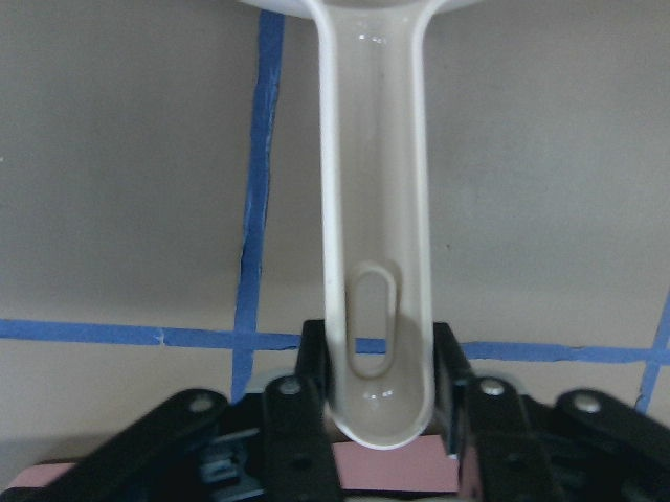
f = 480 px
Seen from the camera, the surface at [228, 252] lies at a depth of 8.7in.
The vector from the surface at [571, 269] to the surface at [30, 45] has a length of 10.5in.
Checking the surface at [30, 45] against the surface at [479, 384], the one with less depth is the surface at [479, 384].
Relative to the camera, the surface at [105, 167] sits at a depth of 8.2in.
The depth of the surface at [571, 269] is 9.7in.
